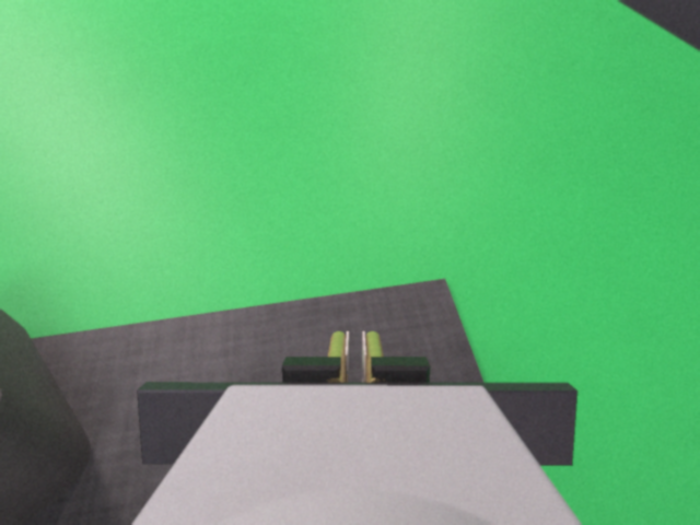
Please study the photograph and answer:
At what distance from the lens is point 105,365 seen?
0.193 meters

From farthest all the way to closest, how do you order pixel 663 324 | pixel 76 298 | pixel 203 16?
pixel 203 16 > pixel 76 298 > pixel 663 324

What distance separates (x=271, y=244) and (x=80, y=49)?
1.109ft

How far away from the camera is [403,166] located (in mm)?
280

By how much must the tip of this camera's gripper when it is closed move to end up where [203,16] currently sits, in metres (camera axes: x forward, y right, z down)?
(0.292, -0.158, -0.300)

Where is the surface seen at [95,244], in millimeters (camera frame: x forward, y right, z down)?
(244, -148, -10)

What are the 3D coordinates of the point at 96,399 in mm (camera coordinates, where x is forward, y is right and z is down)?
(183, -110, 60)

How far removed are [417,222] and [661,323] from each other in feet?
0.425

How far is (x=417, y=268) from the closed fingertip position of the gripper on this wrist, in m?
0.083

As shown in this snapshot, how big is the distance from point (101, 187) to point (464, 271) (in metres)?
0.237

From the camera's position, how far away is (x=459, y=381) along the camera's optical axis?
0.601 ft

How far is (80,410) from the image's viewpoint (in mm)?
180

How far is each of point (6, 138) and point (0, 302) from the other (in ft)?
0.549

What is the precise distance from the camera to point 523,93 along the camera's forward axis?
1.092ft

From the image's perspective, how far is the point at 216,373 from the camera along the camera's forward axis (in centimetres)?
18.9

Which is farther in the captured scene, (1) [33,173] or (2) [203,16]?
(2) [203,16]

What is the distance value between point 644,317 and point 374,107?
228 mm

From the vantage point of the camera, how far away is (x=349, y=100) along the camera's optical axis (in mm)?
335

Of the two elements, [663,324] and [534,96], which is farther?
[534,96]

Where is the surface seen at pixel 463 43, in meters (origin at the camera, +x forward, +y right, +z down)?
(0.391, 0.105, -0.204)

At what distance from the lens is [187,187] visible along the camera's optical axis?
274 millimetres

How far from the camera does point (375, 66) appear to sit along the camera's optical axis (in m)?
0.369

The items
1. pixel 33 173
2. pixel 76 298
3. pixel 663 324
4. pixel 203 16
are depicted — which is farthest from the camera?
pixel 203 16

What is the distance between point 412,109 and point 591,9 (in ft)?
0.874

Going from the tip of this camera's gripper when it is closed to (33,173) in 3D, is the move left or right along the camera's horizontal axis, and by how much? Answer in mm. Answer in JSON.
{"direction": "left", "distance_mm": 219}
